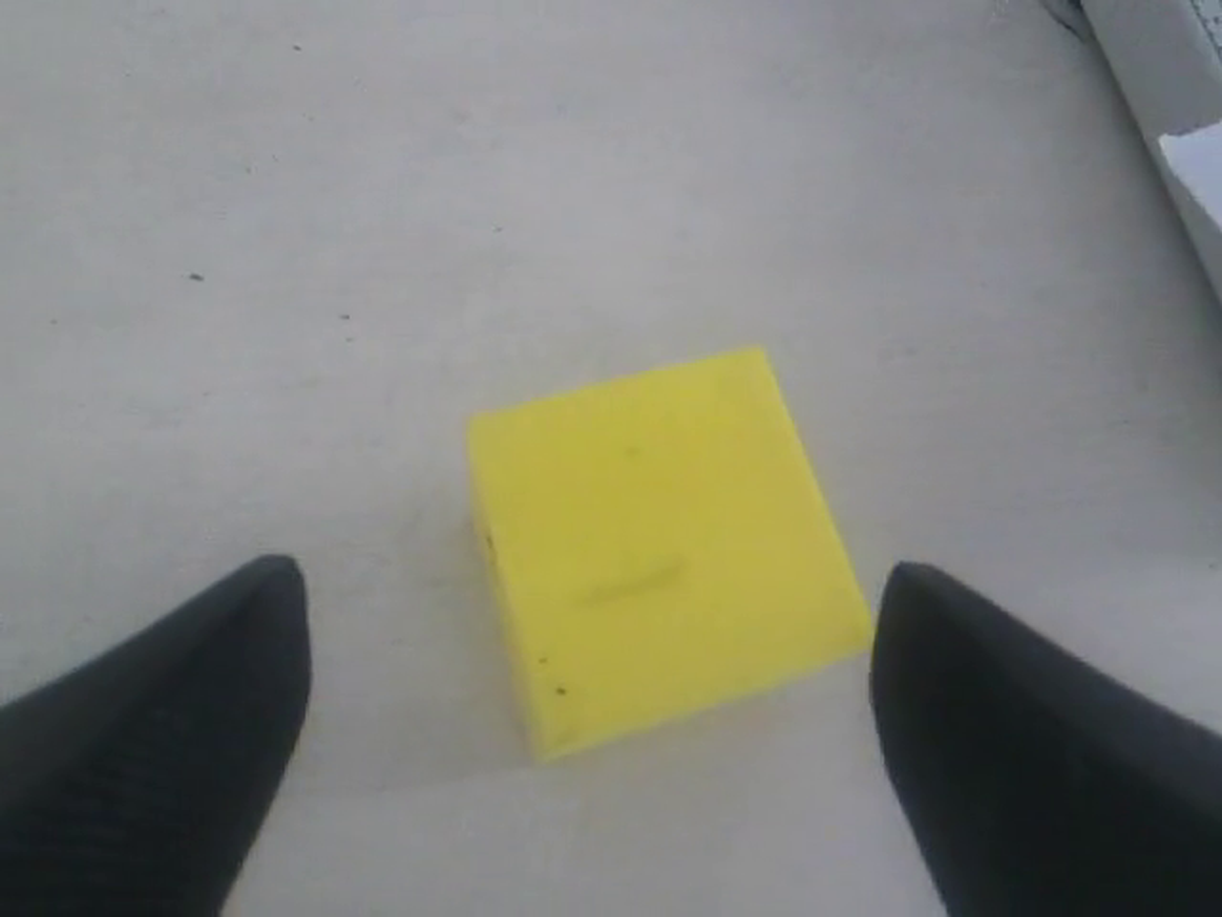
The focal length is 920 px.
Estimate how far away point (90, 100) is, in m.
0.27
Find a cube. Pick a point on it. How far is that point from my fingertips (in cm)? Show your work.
Where the fingertips would meet: pixel (595, 631), depth ≈ 12.1 cm
Cube: pixel (673, 574), depth ≈ 16.3 cm
Forward = object depth - fingertip depth = 16.3 - 12.1 = 4.2 cm
Right of the fingertips ≈ 1.4 cm
Down from the fingertips ≈ -0.1 cm
Straight-line distance = √(forward² + right² + down²) = √(4.2² + 1.4² + (-0.1)²) = 4.4 cm
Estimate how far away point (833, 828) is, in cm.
20.5
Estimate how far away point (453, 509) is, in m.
0.23
